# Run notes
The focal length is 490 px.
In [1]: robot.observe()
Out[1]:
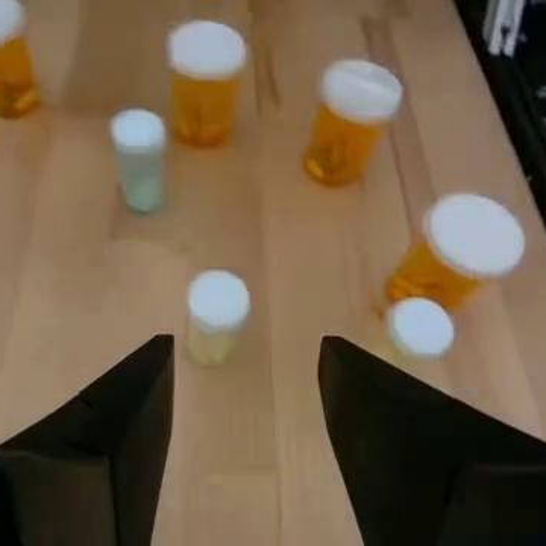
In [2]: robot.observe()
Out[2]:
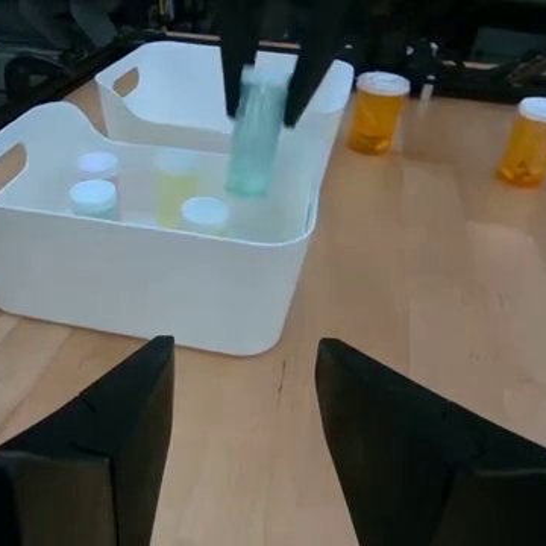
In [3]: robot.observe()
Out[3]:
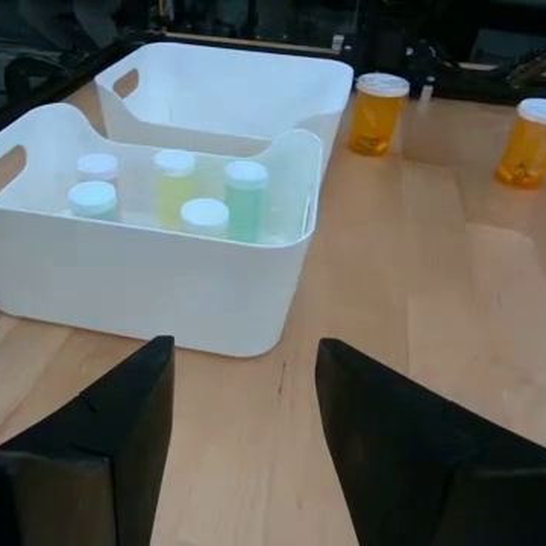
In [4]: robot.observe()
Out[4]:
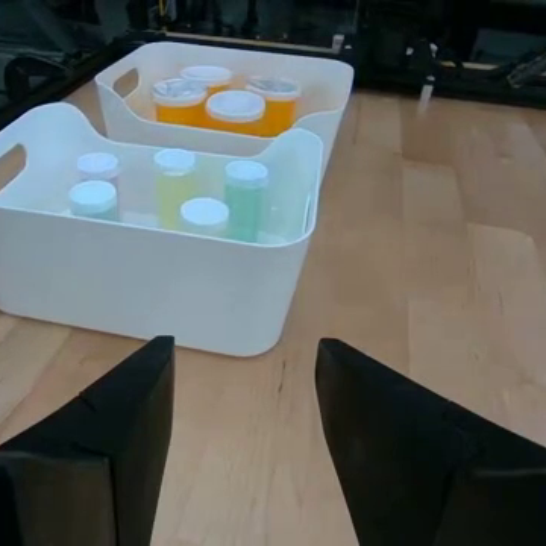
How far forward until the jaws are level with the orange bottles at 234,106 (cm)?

30.2 centimeters

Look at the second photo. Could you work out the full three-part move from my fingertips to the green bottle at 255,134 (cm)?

Right: 1.6 centimeters, up: 3.9 centimeters, forward: 16.4 centimeters

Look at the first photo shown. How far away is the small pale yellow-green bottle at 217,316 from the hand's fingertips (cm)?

9.8 centimeters

